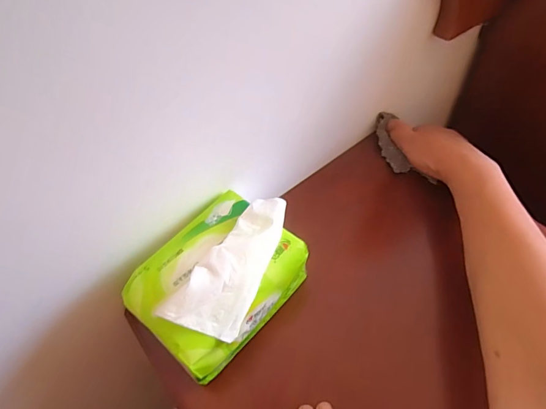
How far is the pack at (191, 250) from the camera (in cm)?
32.8
